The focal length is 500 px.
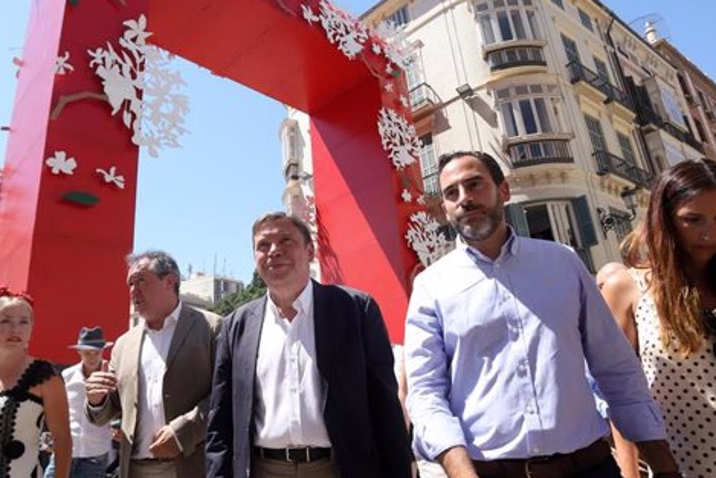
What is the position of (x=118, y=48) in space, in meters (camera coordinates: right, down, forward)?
(-2.68, -2.13, 5.20)

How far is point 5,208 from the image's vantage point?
471 centimetres

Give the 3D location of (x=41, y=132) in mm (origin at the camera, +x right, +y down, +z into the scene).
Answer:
(-3056, -1031, 4466)

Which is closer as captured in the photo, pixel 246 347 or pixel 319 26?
pixel 246 347

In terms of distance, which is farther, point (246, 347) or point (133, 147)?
point (133, 147)

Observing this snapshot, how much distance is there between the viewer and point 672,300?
6.39 feet

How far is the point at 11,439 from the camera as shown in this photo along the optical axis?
225 centimetres

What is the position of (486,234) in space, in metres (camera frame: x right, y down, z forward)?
(0.46, -0.02, 1.87)

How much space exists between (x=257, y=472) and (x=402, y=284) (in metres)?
6.65

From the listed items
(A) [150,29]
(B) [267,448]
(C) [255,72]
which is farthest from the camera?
(C) [255,72]

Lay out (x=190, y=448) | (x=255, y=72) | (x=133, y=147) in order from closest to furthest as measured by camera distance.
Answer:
(x=190, y=448) < (x=133, y=147) < (x=255, y=72)

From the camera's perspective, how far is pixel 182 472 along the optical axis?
2.47m

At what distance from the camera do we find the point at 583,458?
1603 mm

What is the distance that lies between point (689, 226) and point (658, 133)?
20944mm

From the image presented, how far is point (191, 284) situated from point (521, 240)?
237 ft

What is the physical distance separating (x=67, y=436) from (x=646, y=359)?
270 cm

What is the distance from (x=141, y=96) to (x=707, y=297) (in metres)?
5.25

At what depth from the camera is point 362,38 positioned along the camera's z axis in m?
9.09

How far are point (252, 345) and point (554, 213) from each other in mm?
14269

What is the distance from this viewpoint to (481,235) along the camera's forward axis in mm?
1862

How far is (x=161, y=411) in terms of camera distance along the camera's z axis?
258 centimetres

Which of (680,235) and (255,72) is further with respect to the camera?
(255,72)

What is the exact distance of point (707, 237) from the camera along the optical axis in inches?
75.7
